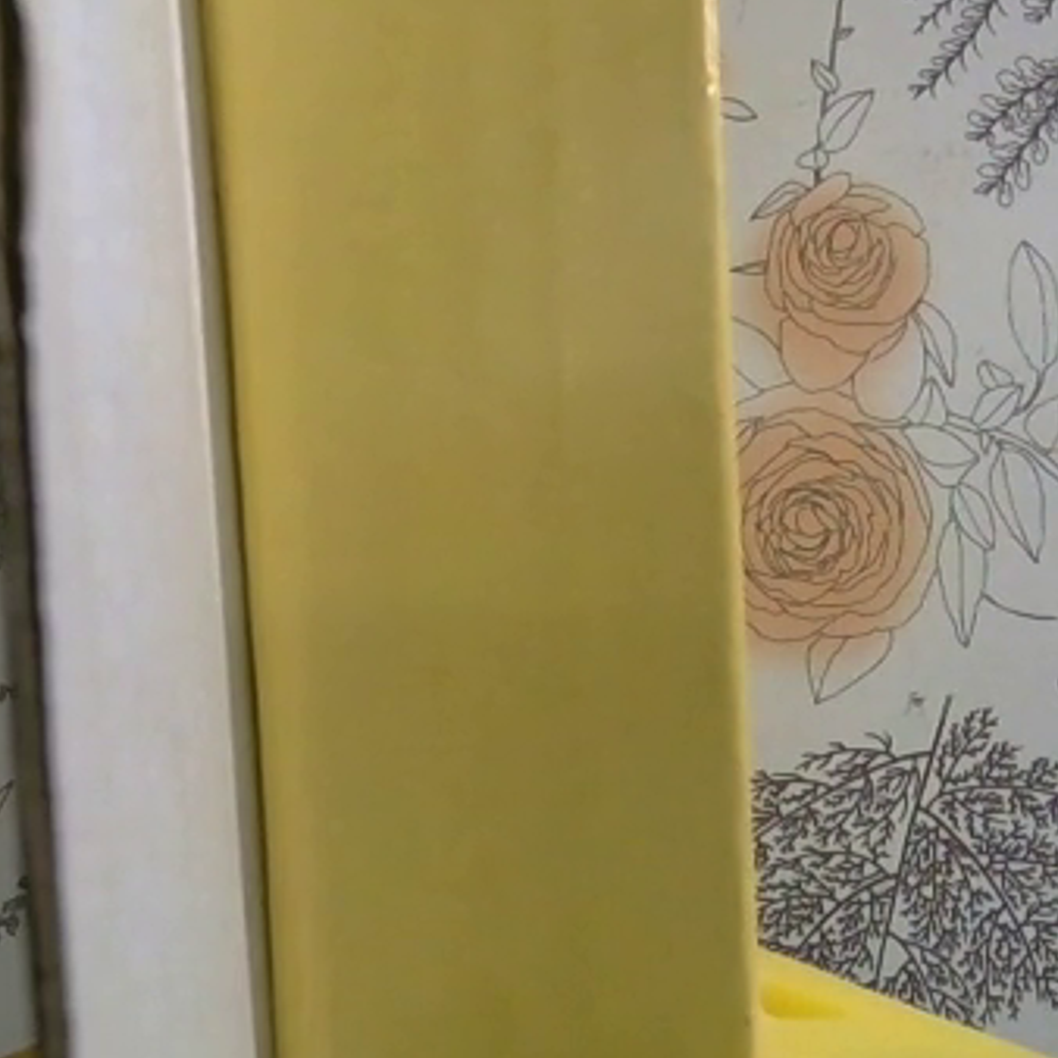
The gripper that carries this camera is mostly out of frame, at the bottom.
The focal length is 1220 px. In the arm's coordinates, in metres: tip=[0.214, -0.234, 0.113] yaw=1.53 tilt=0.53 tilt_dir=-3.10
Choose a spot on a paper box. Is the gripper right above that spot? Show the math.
Paper box: at (471, 533)
Spot straight below the gripper: (503, 1011)
Error right in the image ≈ 0.001 m
Error up in the image ≈ 0.033 m
Image right, in the arm's axes = (cos(yaw), sin(yaw)) = (cos(1.53), sin(1.53)) = (0.041, 0.999)
Image up, in the arm's axes = (-sin(yaw), cos(yaw)) = (-0.999, 0.041)
Move = error right × image right + error up × image up = 0.001 × (0.041, 0.999) + 0.033 × (-0.999, 0.041) = (-0.033, 0.002) m
Target = tip + move = (0.214, -0.234) + (-0.033, 0.002) = (0.181, -0.232) m
Distance to move = √((-0.033)² + 0.002²) = 0.033 m
Lined up (within 0.02 m)? 0.033 ≥ 0.02, so no
